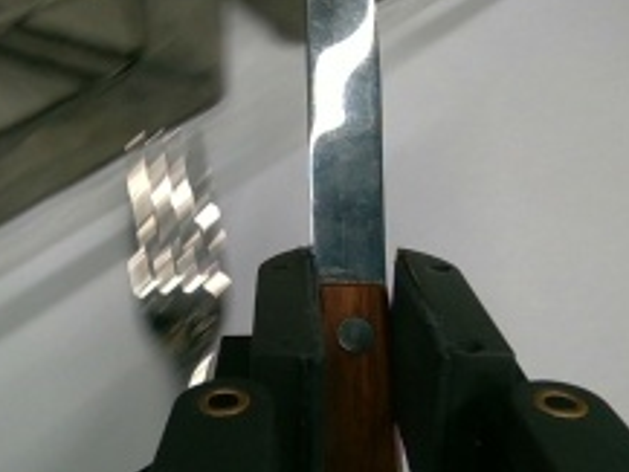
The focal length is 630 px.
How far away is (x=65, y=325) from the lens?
0.167m

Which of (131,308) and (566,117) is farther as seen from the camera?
(566,117)

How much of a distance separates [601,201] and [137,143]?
0.494 ft

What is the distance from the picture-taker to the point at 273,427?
0.064 metres

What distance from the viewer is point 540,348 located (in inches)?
6.96

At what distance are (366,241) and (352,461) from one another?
3.2 cm

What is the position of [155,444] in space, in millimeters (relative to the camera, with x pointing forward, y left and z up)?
(152, 39, -51)

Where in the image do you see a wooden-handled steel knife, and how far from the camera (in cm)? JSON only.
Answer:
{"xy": [349, 178], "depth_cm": 9.9}

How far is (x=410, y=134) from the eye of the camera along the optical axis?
216mm

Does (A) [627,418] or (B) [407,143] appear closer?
(A) [627,418]

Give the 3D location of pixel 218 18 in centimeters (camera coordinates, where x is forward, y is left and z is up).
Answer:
(18.8, 2.8, 6.4)

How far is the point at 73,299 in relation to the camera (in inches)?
6.73

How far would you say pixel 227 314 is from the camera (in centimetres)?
17.3

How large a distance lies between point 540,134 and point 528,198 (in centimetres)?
2.9

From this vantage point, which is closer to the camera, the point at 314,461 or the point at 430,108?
the point at 314,461

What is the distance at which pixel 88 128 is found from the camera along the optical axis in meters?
0.178

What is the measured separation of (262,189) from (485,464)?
136mm

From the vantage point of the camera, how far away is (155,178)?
196mm
